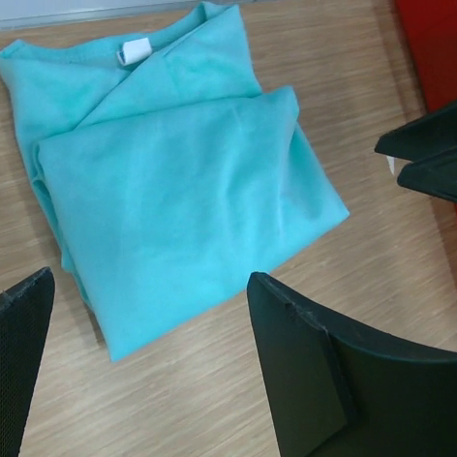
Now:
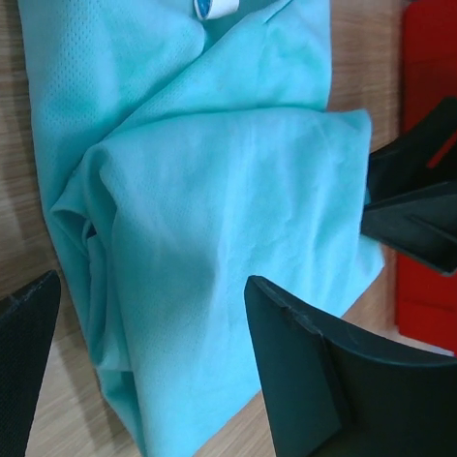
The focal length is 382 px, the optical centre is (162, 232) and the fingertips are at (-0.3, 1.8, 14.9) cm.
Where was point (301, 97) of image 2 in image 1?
[228, 91]
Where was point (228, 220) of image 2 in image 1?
[136, 178]
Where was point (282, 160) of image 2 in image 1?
[191, 136]
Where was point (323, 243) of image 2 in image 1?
[238, 189]
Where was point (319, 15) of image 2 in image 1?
[226, 36]
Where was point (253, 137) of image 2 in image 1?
[158, 125]
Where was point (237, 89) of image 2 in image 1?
[158, 98]
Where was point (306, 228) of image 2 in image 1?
[215, 179]
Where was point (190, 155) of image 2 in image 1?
[101, 142]
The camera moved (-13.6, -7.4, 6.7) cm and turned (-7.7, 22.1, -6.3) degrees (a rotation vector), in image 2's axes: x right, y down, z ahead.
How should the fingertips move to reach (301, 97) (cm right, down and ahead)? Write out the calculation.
In image 1: (228, 91)
Lens distortion: small
Without the rotation = (228, 91) rotated by (7.7, -22.1, 6.3) degrees = (98, 29)
Shift in x = 98 - 301 = -203 px
Pixels from centre = 98 - 162 = -64 px
Depth = (focal length * move right - pixels from centre * move ahead) / shift = (382 * (-13.6) - (-64) * 6.7) / (-203) = (-5195.2 - (-428.8)) / (-203) = -4766.4 / (-203) = 23.5 cm
Right of the camera = (x - centre x) * depth / focal length = (301 - 162) * 23.5 / 382 = 8.6 cm
Down from the camera = (y - centre y) * depth / focal length = (97 - 232) * 23.5 / 382 = -8.3 cm
Offset = (right, down, depth) - fingertips = (8.6, -8.3, 23.5) - (-0.3, 1.8, 14.9) = (8.9, -10.1, 8.6) cm
Between the fingers? no
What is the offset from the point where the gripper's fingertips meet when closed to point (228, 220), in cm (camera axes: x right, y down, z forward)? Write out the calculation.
In image 1: (136, 178)
Lens distortion: small
Without the rotation = (136, 178) rotated by (7.7, -22.1, 6.3) degrees = (-17, 103)
Shift in x = -17 - 228 = -245 px
Pixels from centre = -17 - 162 = -179 px
Depth = (focal length * move right - pixels from centre * move ahead) / shift = (382 * (-13.6) - (-179) * 6.7) / (-245) = (-5195.2 - (-1199.3)) / (-245) = -3995.9 / (-245) = 16.3 cm
Right of the camera = (x - centre x) * depth / focal length = (228 - 162) * 16.3 / 382 = 2.8 cm
Down from the camera = (y - centre y) * depth / focal length = (220 - 232) * 16.3 / 382 = -0.5 cm
Offset = (right, down, depth) - fingertips = (2.8, -0.5, 16.3) - (-0.3, 1.8, 14.9) = (3.1, -2.3, 1.4) cm
Between the fingers? no
